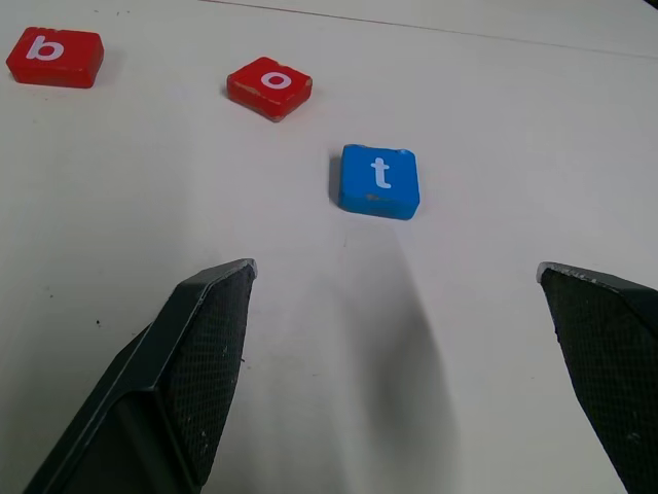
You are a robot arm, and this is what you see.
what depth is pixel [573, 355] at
roughly 0.086 m
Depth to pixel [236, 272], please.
roughly 0.089 m
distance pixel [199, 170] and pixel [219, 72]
roughly 0.070 m
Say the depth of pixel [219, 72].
roughly 0.199 m
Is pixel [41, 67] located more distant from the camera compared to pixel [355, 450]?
yes
